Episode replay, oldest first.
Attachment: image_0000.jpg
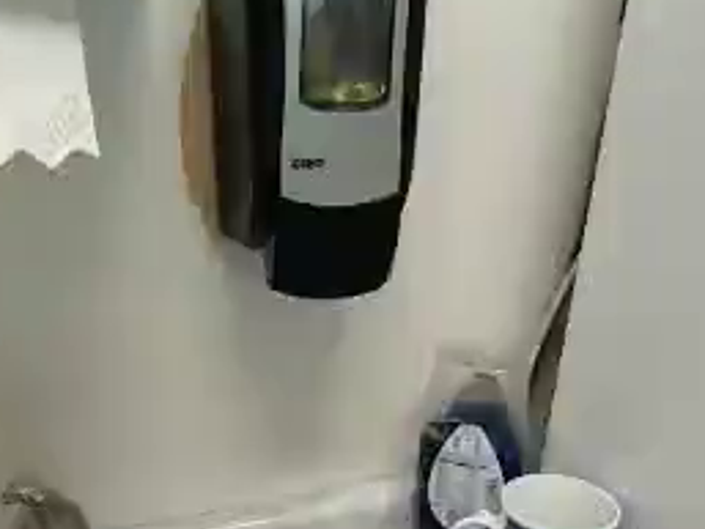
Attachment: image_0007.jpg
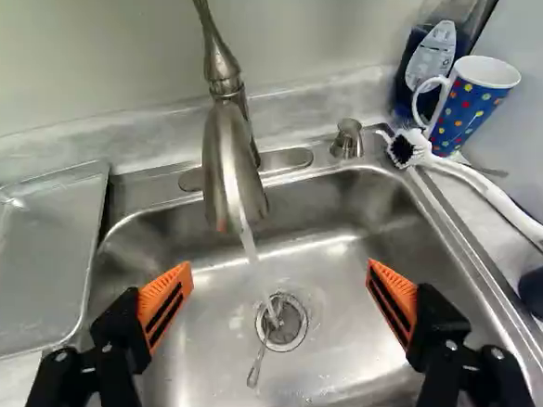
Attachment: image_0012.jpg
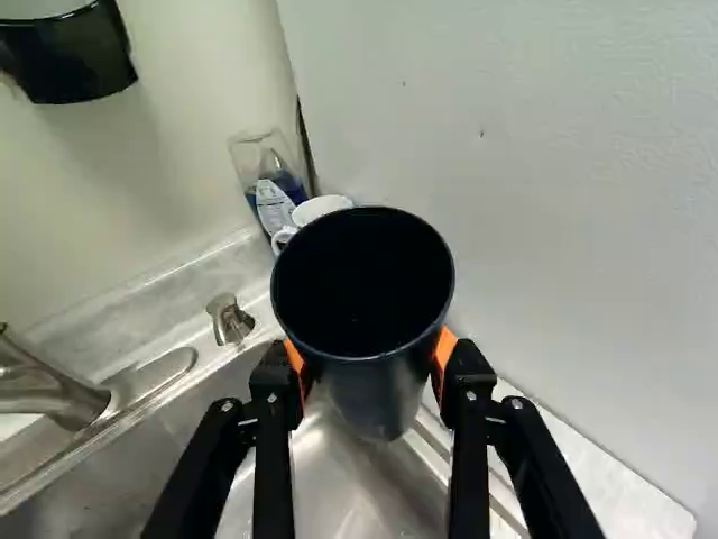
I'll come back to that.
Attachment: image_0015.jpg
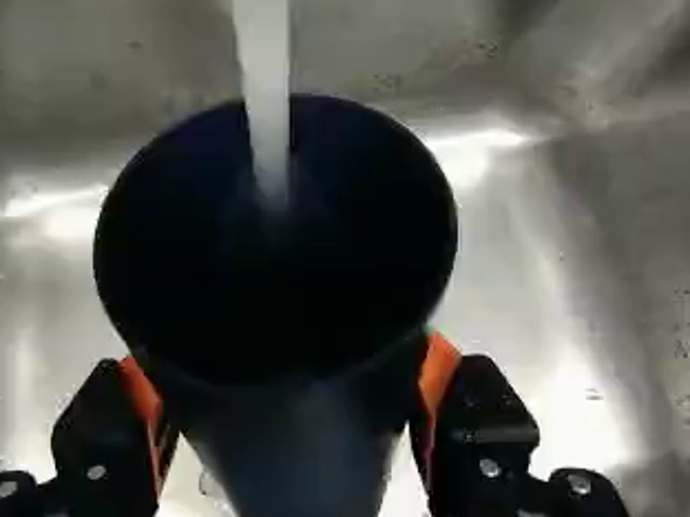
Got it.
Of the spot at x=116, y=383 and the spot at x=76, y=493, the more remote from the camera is the spot at x=116, y=383.
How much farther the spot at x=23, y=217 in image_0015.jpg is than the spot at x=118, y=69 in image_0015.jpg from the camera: 7 centimeters.
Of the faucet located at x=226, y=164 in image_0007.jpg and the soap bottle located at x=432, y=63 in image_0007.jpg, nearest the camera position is the faucet.
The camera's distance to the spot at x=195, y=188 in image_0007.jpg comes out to 42 centimeters.
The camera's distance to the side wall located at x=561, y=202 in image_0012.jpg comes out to 19 centimeters.
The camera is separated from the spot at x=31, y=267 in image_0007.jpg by 34 centimeters.
